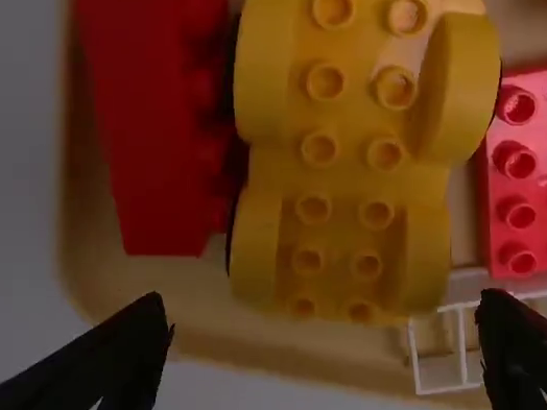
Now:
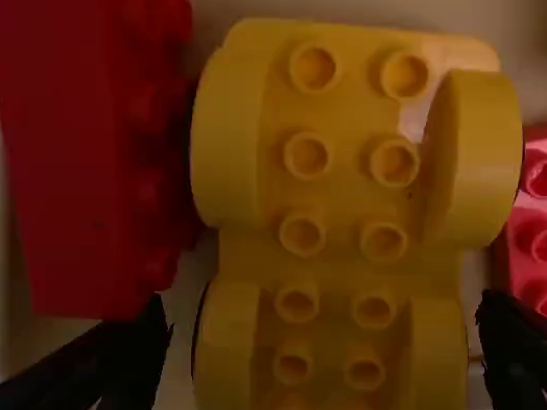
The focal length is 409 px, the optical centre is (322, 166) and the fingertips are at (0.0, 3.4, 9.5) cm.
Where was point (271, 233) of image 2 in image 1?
[295, 148]
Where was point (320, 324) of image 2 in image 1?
[332, 226]
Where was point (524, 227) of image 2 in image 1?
[500, 149]
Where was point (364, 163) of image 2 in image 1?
[372, 89]
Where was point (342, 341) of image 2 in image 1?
[350, 239]
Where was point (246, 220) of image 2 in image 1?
[275, 138]
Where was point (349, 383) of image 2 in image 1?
[354, 274]
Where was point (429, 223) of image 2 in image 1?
[423, 141]
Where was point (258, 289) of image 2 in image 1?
[281, 196]
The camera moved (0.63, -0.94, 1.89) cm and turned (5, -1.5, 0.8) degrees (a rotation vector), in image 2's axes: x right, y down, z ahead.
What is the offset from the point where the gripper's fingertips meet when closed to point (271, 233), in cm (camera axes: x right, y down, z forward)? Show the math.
Same point in image 1: (295, 148)
Lens distortion: small
With the camera's turn undone = (295, 148) rotated by (-5, 1.5, -0.8) degrees = (306, 184)
Shift in y = 184 - 233 = -49 px
Pixels from centre = 184 - 166 = 18 px
Depth = (focal length · move down - pixels from centre · move ahead) / shift = (409 · (-0.94) - 18 · 1.89) / (-49) = (-384.46 - 34.02) / (-49) = -418.48 / (-49) = 8.5 cm
Right of the camera = (x - centre x) · depth / focal length = (271 - 322) · 8.5 / 409 = -1.1 cm
Down from the camera = (y - centre y) · depth / focal length = (233 - 166) · 8.5 / 409 = 1.4 cm
Offset = (right, down, depth) - fingertips = (-1.1, 1.4, 8.5) - (0.0, 3.4, 9.5) = (-1.1, -2.0, -1.0) cm
Is that point where the fingertips would close? no
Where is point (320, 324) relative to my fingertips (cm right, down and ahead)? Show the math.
Same point in image 1: (332, 226)
Lens distortion: small
With the camera's turn undone = (332, 226) rotated by (-5, 1.5, -0.8) degrees = (344, 263)
Shift in y = 263 - 324 = -61 px
Pixels from centre = 263 - 166 = 97 px
Depth = (focal length · move down - pixels from centre · move ahead) / shift = (409 · (-0.94) - 97 · 1.89) / (-61) = (-384.46 - 183.33) / (-61) = -567.79 / (-61) = 9.3 cm
Right of the camera = (x - centre x) · depth / focal length = (320 - 322) · 9.3 / 409 = 0.0 cm
Down from the camera = (y - centre y) · depth / focal length = (324 - 166) · 9.3 / 409 = 3.6 cm
Offset = (right, down, depth) - fingertips = (0.0, 3.6, 9.3) - (0.0, 3.4, 9.5) = (0.0, 0.2, -0.2) cm
Is that point where the fingertips would close? yes
